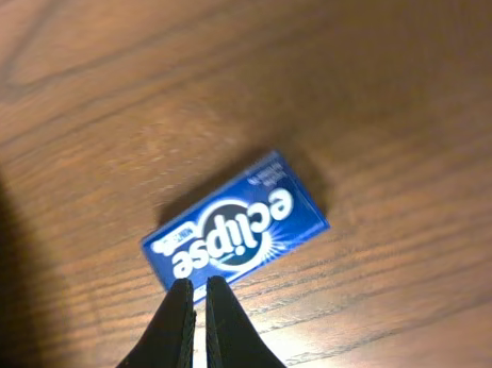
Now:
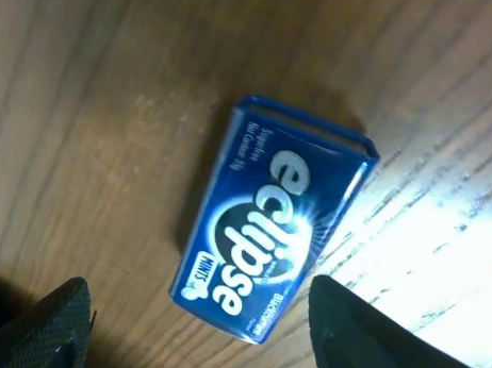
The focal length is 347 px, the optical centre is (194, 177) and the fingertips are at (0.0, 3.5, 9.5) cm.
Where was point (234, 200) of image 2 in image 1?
[236, 200]
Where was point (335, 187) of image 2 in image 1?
[300, 227]
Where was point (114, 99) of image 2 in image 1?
[194, 101]
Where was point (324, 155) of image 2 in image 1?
[305, 206]
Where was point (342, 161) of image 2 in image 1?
[312, 215]
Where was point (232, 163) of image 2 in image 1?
[250, 178]
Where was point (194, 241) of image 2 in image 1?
[190, 212]
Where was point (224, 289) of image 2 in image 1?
[185, 256]
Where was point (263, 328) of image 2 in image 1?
[199, 296]
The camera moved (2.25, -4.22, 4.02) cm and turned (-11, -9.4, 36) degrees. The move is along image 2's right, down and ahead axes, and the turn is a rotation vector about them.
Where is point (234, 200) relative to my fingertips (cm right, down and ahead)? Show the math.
Same point in image 1: (236, 200)
Lens distortion: small
Without the rotation = (236, 200) rotated by (11, 9.4, -36) degrees = (278, 88)
Disparity in y = 88 - 200 = -112 px
Pixels from centre = 88 - 177 = -89 px
Depth = (focal length · move down - pixels from centre · move ahead) / disparity = (347 · (-4.22) - (-89) · 4.02) / (-112) = (-1464.34 - (-357.78)) / (-112) = -1106.56 / (-112) = 9.9 cm
Right of the camera = (x - centre x) · depth / focal length = (234 - 194) · 9.9 / 347 = 1.1 cm
Down from the camera = (y - centre y) · depth / focal length = (200 - 177) · 9.9 / 347 = 0.7 cm
From the fingertips = (right, down, depth) - fingertips = (1.1, 0.7, 9.9) - (0.0, 3.5, 9.5) = (1.1, -2.8, 0.4) cm
Would the fingertips close on that exact spot? no
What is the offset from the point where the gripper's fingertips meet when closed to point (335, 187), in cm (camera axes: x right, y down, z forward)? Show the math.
Same point in image 1: (300, 227)
Lens distortion: small
Without the rotation = (300, 227) rotated by (11, 9.4, -36) degrees = (353, 70)
Disparity in y = 70 - 187 = -117 px
Pixels from centre = 70 - 177 = -107 px
Depth = (focal length · move down - pixels from centre · move ahead) / disparity = (347 · (-4.22) - (-107) · 4.02) / (-117) = (-1464.34 - (-430.14)) / (-117) = -1034.2 / (-117) = 8.8 cm
Right of the camera = (x - centre x) · depth / focal length = (335 - 194) · 8.8 / 347 = 3.6 cm
Down from the camera = (y - centre y) · depth / focal length = (187 - 177) · 8.8 / 347 = 0.3 cm
From the fingertips = (right, down, depth) - fingertips = (3.6, 0.3, 8.8) - (0.0, 3.5, 9.5) = (3.6, -3.2, -0.7) cm
Would the fingertips close on that exact spot? no
